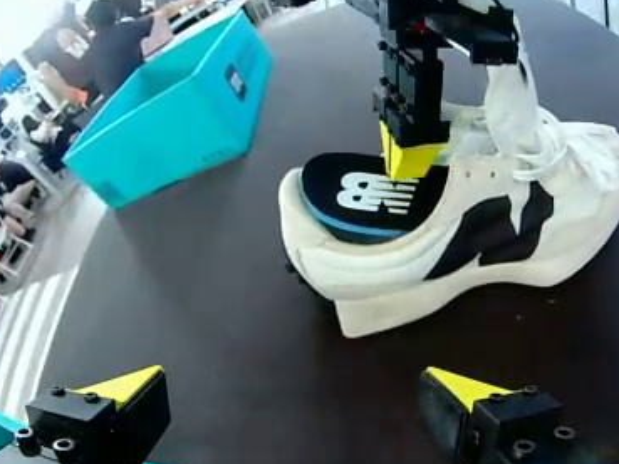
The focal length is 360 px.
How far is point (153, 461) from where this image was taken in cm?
24.4

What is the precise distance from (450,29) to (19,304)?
365.8cm

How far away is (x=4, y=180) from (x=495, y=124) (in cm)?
540.7

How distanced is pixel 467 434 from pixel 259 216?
341 mm

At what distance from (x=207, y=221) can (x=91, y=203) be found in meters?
3.16

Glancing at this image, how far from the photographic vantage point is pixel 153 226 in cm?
47.8

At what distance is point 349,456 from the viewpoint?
7.87 inches

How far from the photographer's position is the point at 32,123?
3.78 m

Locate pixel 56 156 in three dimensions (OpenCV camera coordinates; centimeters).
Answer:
(-347.9, -106.9, 391.6)

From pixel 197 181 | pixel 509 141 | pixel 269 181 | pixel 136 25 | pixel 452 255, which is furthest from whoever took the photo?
pixel 136 25

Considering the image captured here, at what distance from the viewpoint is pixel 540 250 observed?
0.19 meters

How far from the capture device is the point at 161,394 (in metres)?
0.09

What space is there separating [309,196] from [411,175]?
0.192 ft

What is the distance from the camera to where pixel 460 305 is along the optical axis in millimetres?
237

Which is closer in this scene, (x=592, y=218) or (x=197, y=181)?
(x=592, y=218)

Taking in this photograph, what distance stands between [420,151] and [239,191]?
30.7 centimetres

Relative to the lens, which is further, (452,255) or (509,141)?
(452,255)

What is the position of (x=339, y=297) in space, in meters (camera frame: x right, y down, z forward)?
(0.020, 0.043, 0.229)

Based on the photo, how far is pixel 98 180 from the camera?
52.1cm

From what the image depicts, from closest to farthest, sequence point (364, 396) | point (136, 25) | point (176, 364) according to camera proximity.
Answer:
point (364, 396), point (176, 364), point (136, 25)

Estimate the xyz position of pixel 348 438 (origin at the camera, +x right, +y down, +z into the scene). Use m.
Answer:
(0.027, 0.138, 0.209)

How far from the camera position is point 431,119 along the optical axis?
15.3cm

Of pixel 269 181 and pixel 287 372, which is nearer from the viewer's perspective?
pixel 287 372
